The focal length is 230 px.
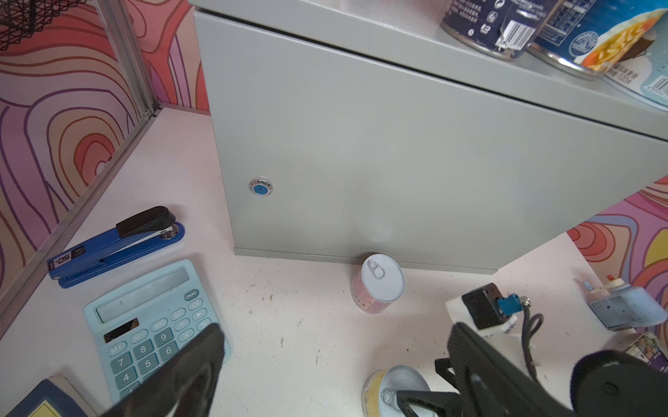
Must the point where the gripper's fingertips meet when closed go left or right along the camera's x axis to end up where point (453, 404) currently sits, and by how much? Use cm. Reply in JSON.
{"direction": "right", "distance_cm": 10.0}

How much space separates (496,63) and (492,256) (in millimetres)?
371

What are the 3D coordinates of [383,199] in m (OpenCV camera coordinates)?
(0.062, -0.007, 0.304)

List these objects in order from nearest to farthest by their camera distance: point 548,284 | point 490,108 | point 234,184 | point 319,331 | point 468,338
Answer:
point 468,338
point 490,108
point 234,184
point 319,331
point 548,284

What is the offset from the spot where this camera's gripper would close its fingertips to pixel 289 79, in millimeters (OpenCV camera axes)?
(-36, -144, 91)

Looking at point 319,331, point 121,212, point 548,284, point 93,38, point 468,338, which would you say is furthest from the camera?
point 548,284

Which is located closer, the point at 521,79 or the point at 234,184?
the point at 521,79

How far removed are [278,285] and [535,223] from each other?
0.42m

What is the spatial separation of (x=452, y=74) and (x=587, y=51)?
0.445 ft

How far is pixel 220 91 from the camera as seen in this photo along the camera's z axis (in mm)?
190

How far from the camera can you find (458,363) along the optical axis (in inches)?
3.42

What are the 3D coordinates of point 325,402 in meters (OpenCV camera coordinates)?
(-0.014, 0.250, 0.315)

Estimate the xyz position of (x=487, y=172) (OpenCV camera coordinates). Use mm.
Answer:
(177, -36, 273)

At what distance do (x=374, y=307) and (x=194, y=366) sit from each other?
0.33 metres

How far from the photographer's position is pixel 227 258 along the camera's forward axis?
15.44 inches

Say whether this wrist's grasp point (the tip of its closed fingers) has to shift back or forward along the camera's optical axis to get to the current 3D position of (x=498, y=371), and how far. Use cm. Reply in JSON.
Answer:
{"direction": "back", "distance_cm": 2.7}

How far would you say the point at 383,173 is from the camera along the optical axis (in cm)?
26.8

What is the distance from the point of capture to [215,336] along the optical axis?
95 mm

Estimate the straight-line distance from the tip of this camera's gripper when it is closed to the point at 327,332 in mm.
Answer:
304

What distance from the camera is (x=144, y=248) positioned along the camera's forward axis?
0.36m

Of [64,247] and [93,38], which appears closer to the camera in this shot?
[64,247]

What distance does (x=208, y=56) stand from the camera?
17.1cm

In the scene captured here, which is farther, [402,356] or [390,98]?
[402,356]

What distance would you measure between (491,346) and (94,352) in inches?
16.81

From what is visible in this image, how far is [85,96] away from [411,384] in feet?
2.28

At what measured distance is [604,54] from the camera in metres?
0.21

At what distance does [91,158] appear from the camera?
1.484 feet
